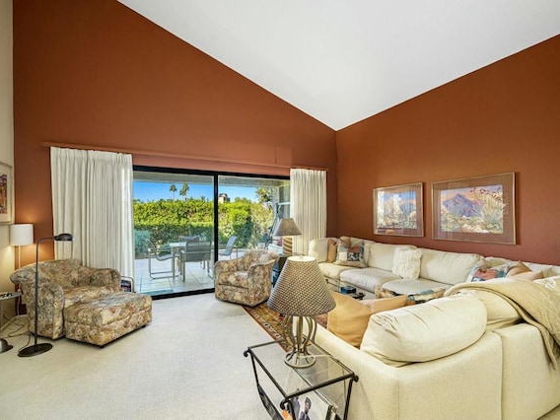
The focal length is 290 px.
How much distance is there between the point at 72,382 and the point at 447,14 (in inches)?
195

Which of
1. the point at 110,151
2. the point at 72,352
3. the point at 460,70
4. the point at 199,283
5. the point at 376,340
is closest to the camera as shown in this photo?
the point at 376,340

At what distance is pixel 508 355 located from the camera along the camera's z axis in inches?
61.5

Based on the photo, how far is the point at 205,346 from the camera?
3.09 meters

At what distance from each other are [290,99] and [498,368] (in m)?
5.15

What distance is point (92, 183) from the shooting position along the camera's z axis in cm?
423

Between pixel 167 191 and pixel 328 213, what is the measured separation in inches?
128

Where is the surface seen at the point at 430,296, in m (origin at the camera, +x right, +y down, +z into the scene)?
(0.98, 0.56, 1.83)

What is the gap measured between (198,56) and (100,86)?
64.1 inches

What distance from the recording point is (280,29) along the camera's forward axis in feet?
12.6

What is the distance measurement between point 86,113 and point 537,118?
19.1 feet

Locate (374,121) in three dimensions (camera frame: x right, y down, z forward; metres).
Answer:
(1.74, -1.62, 5.19)

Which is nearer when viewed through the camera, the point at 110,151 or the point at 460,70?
the point at 460,70

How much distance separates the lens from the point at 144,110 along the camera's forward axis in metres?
4.61

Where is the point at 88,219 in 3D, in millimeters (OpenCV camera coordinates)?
(-2754, 136, 4205)

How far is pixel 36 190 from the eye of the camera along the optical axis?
4.07 meters

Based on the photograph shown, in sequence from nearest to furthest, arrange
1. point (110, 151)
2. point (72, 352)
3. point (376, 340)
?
point (376, 340), point (72, 352), point (110, 151)

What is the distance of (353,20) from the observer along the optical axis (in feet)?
10.9

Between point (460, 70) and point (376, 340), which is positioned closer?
point (376, 340)

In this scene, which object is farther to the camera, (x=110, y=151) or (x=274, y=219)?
(x=274, y=219)

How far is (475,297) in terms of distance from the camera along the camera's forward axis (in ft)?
5.29

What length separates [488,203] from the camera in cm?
346

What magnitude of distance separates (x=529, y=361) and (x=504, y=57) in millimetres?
3326
